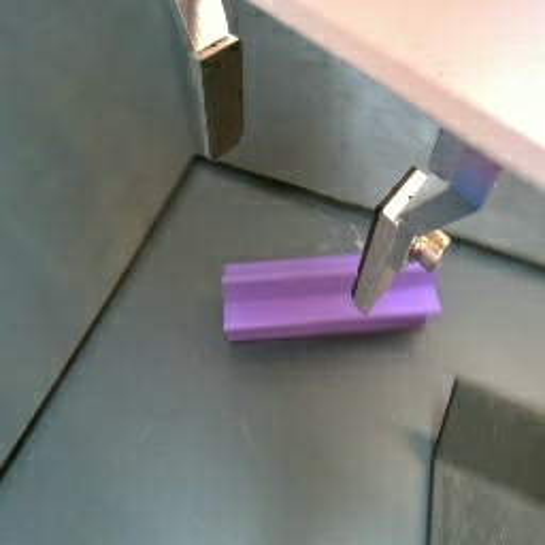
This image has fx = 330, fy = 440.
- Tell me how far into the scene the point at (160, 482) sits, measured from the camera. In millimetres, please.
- 207 mm
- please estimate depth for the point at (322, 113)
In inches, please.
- 12.0 in
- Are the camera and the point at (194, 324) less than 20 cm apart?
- no
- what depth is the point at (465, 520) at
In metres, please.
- 0.187 m
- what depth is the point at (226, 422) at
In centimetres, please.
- 22.4 cm
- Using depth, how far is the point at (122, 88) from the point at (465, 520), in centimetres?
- 34.9 cm
